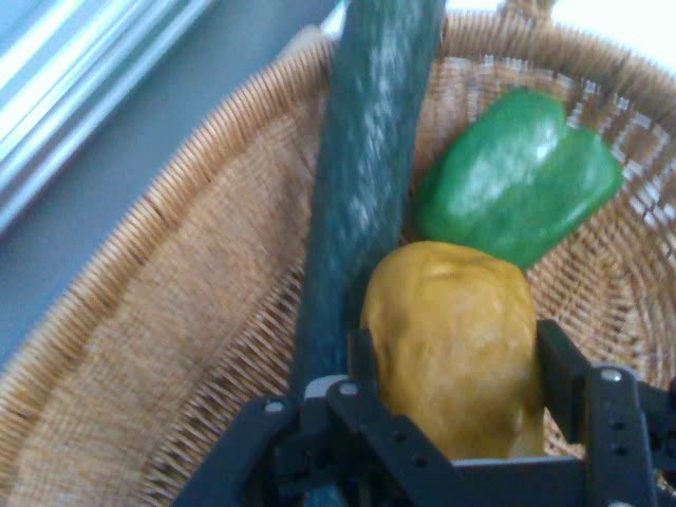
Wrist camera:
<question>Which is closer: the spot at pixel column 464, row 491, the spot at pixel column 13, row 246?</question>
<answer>Pretty sure it's the spot at pixel column 464, row 491.</answer>
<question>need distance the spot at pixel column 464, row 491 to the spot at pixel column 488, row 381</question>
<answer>Estimated: 2.7 inches.</answer>
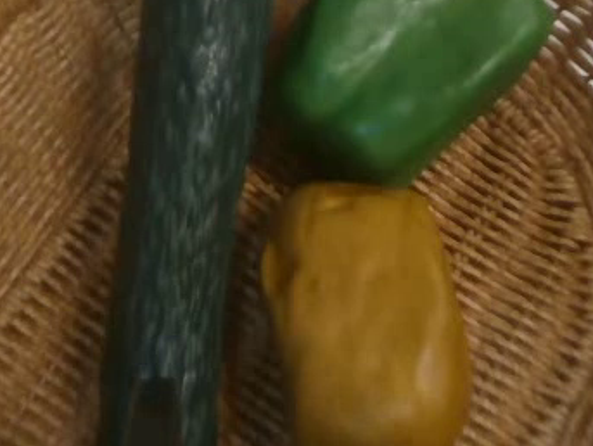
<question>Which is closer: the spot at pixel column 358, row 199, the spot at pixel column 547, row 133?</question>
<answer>Pretty sure it's the spot at pixel column 358, row 199.</answer>
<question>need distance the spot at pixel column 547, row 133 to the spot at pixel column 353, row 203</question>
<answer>Estimated: 3.8 inches.</answer>
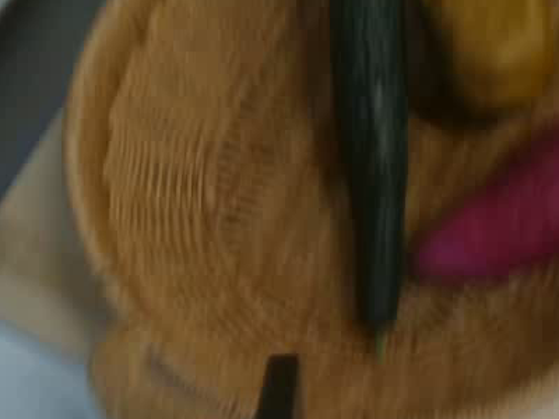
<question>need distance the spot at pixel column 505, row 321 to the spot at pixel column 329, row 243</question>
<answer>Estimated: 3.5 inches.</answer>
